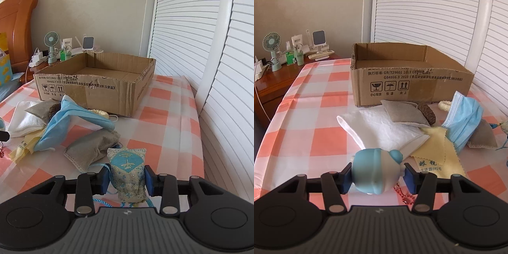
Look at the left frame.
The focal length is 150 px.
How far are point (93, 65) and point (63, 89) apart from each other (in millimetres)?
242

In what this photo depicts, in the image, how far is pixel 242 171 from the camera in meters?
0.23

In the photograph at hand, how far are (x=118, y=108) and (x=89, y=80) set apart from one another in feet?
0.25

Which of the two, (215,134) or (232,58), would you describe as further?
(215,134)

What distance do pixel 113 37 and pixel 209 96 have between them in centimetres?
85.4

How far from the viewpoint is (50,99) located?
30.4 cm

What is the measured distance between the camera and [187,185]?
90 mm

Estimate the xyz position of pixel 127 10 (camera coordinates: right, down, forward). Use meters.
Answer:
(-0.004, -0.811, 0.771)

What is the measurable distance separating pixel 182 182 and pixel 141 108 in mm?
239

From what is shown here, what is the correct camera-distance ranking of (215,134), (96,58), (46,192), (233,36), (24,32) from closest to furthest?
(46,192) → (233,36) → (215,134) → (96,58) → (24,32)

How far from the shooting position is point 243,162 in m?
0.23

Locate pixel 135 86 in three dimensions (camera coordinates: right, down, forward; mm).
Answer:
(14, -70, 241)

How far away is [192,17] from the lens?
0.38 meters

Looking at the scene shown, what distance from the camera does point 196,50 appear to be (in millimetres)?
409

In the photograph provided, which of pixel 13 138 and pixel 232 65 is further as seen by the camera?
pixel 232 65

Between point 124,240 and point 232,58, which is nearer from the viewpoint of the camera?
point 124,240

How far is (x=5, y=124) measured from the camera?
0.26 m

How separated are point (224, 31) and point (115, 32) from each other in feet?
2.76

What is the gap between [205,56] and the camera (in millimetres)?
364

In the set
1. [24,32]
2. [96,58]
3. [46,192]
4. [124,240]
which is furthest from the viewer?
[24,32]

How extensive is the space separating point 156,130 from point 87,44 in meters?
0.72

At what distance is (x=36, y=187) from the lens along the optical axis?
0.242 feet

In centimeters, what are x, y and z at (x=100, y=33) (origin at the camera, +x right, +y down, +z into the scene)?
(-19.2, -66.7, 86.8)
